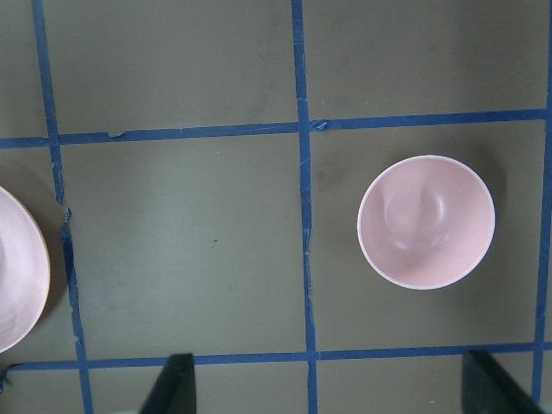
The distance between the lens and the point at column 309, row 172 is 443 mm.
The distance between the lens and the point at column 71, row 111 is 442 mm.
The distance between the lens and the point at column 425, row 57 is 417 mm.
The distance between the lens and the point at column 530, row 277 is 452 mm.
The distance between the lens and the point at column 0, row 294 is 474 mm.
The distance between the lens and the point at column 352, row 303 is 467 mm.
